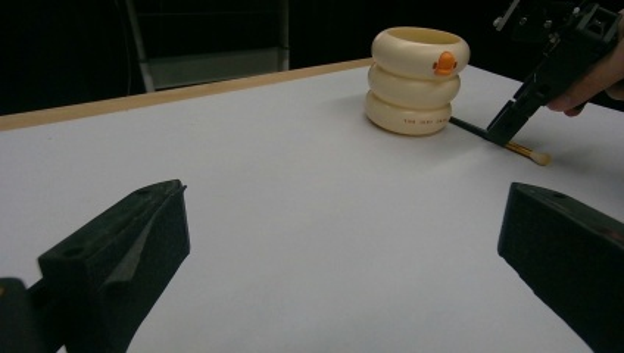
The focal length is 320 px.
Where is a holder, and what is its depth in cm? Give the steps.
Position in the image: (417, 81)
Edge pixels: (369, 76), (458, 87)
Size in the image = sqrt((458 - 369)^2 + (87 - 76)^2) = 90 px
Real size: about 9.5 cm
Depth = focal length * real size / size in the image = 320 * 9.5 / 90 = 33.8 cm
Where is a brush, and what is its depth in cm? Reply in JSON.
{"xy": [515, 147], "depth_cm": 34.7}
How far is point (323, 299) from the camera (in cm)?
18.9
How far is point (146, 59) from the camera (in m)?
1.48
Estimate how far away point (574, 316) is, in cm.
6.8
